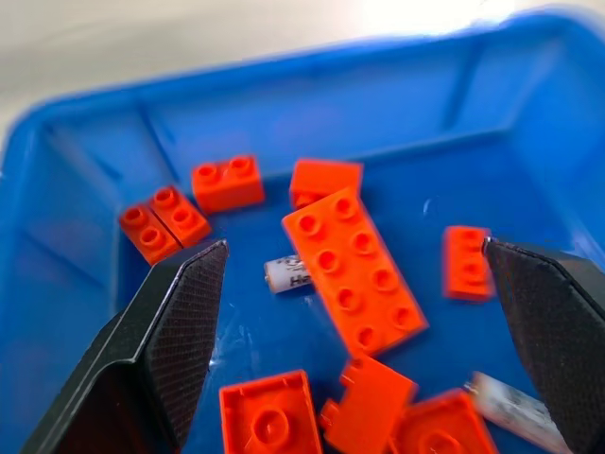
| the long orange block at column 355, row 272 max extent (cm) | 6.7 |
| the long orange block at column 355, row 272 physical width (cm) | 3.3 |
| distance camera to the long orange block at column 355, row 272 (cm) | 15.0 |
